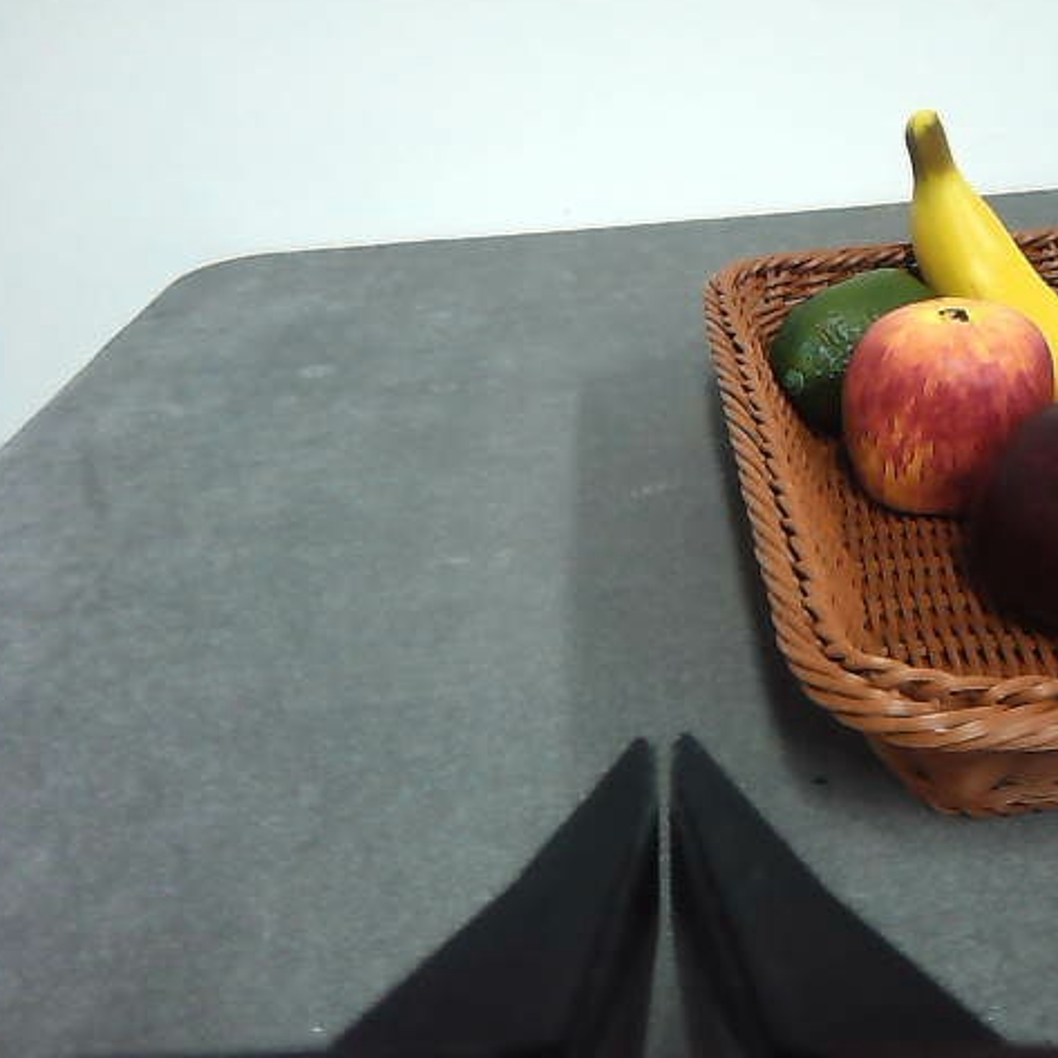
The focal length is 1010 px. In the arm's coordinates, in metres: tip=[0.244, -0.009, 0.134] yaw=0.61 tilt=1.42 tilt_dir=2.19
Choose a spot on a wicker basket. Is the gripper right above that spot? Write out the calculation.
Wicker basket: at (1007, 710)
Where the gripper would land: below the image
Gap right in the image ~ 0.065 m
Gap up in the image ~ 0.070 m
Image right, in the arm's axes = (cos(yaw), sin(yaw)) = (cos(0.61), sin(0.61)) = (0.820, 0.573)
Image up, in the arm's axes = (-sin(yaw), cos(yaw)) = (-0.573, 0.820)
Move = gap right * image right + gap up * image up = 0.065 * (0.820, 0.573) + 0.070 * (-0.573, 0.820) = (0.013, 0.095) m
New position = tip + move = (0.244, -0.009) + (0.013, 0.095) = (0.257, 0.086) m
Length of the move = sqrt(0.013**2 + 0.095**2) = 0.096 m
Lined up (within 0.02 m)? 0.096 >= 0.02, so no
